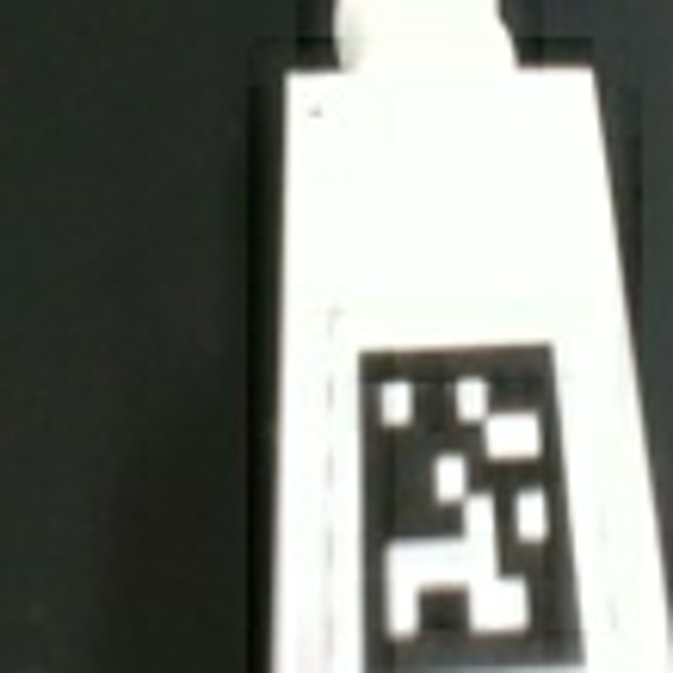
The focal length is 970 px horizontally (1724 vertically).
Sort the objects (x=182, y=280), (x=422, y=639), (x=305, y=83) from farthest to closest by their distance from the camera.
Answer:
(x=182, y=280), (x=305, y=83), (x=422, y=639)

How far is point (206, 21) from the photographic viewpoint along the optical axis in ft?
0.533

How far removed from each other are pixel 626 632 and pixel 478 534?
0.046 feet

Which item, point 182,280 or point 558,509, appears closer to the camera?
point 558,509

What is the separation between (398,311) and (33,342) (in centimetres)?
6.5

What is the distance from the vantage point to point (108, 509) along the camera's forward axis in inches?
5.16

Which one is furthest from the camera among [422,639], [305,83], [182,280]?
[182,280]

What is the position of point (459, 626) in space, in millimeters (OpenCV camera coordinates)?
(11, 14, 86)

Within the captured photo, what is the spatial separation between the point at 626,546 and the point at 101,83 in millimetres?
100

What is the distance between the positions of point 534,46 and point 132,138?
65 mm

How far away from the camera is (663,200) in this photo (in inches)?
5.81

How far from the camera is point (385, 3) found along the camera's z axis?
123mm

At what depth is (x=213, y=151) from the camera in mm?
153

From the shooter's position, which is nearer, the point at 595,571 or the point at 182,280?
the point at 595,571

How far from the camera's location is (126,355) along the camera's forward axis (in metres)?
0.140

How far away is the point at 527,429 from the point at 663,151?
0.231 feet

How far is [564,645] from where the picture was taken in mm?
85

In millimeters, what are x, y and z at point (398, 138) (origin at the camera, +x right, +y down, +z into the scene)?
(7, -12, 107)

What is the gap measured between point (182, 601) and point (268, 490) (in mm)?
14

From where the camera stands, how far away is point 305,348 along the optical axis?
0.319 ft

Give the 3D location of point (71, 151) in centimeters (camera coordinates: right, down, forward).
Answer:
(-4.1, -1.6, 15.3)

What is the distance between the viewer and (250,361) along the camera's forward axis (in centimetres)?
13.9

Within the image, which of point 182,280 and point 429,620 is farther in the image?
point 182,280
